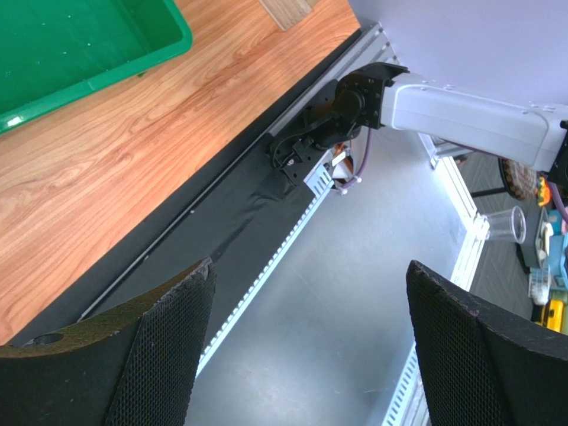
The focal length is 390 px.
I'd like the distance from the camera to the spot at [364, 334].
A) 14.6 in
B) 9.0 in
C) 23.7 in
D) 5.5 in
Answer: C
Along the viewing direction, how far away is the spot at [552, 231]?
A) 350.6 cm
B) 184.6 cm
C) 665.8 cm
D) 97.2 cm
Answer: A
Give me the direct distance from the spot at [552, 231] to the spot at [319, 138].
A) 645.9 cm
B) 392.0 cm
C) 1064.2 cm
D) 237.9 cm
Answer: B
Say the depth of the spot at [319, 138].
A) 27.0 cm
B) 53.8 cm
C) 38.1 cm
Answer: B
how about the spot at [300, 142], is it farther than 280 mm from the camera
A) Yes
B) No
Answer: A
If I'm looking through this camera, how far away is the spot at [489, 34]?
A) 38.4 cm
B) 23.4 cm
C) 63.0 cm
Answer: C
